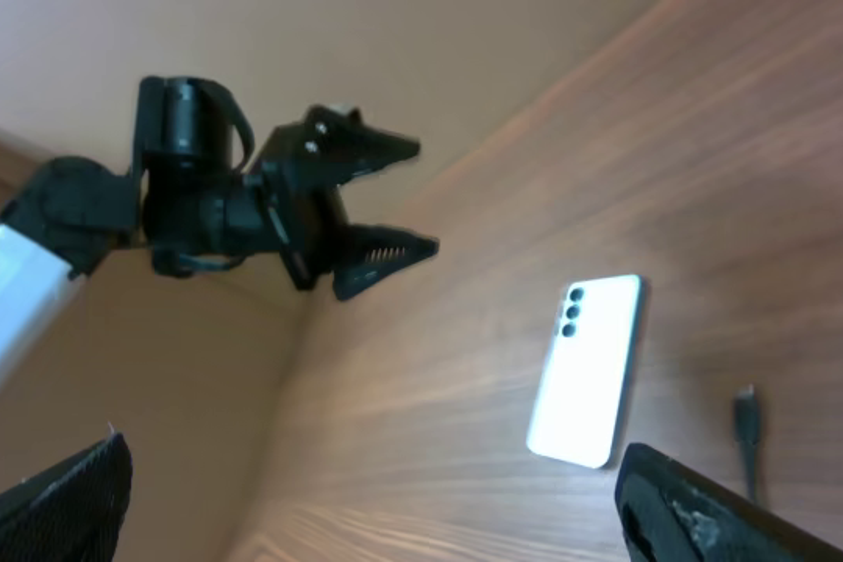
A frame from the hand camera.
Prompt: What's the depth of the phone in this frame?
Response: Approximately 38.5 cm.

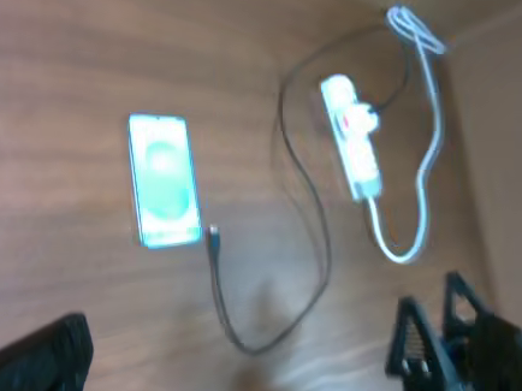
Prompt: What's the depth of the phone in this frame?
Response: Approximately 43.8 cm.

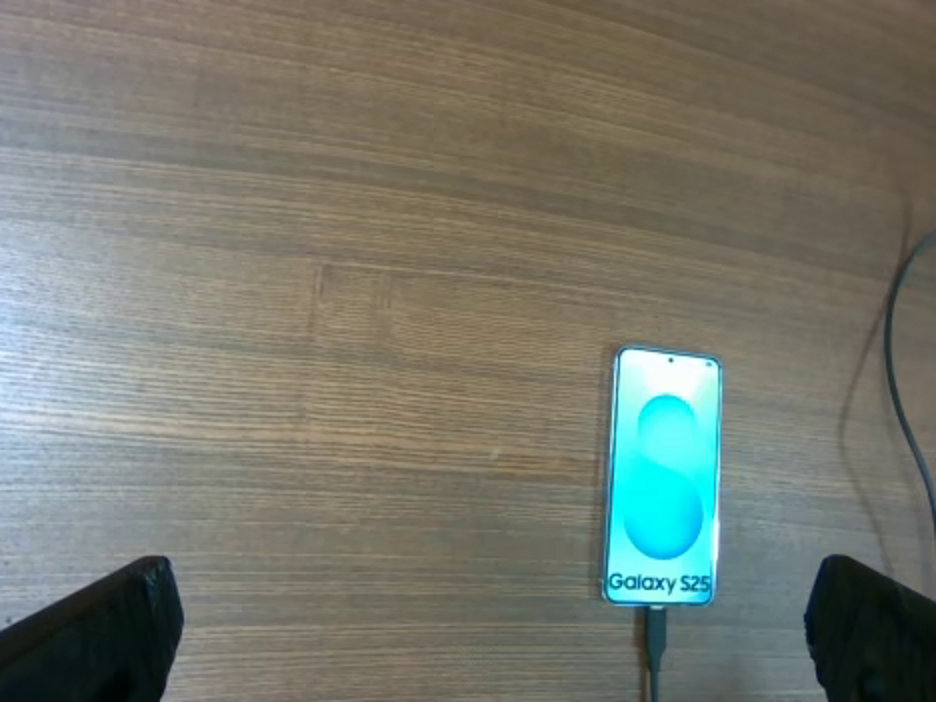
Prompt: What's the depth of the phone in this frame?
Response: Approximately 38.4 cm.

